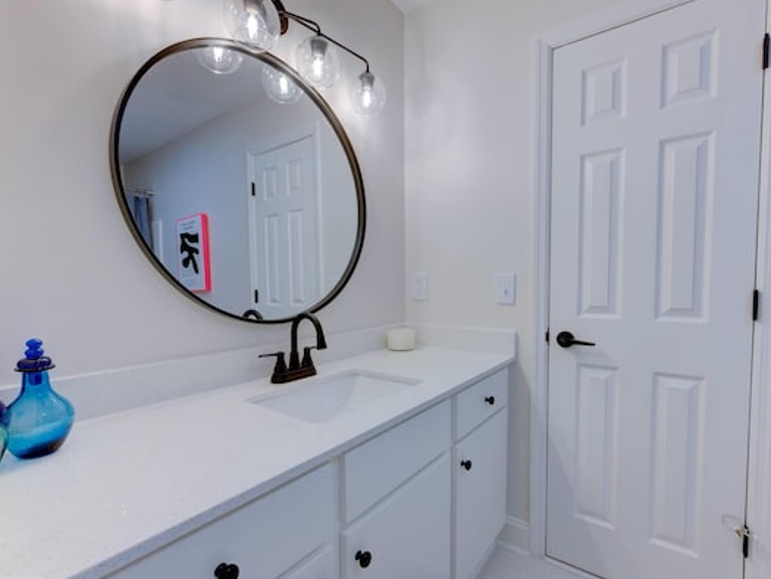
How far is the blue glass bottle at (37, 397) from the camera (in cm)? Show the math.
Edges: (41, 340), (14, 456)
Real size ≈ 23.0 cm
Size in the image = √((41 - 14)² + (456 - 340)²) = 119 px
Focal length ≈ 390 px
Distance = focal length × real size / size in the image = 390 × 23.0 / 119 = 75.4 cm
